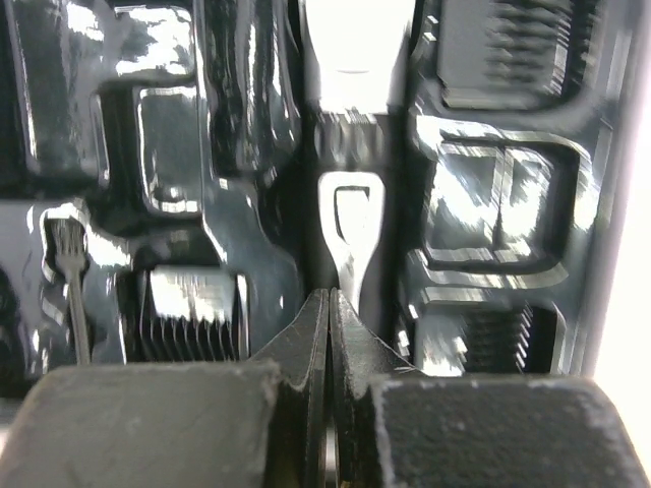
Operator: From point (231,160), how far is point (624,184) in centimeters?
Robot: 14.2
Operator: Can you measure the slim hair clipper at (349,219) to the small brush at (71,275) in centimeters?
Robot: 11.0
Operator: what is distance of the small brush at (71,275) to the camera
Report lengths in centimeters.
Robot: 15.5
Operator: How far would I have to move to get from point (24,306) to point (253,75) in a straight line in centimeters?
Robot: 12.8
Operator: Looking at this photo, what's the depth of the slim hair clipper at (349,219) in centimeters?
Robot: 15.0
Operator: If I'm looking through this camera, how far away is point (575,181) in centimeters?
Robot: 14.6
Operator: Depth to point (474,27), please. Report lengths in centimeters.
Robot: 13.8
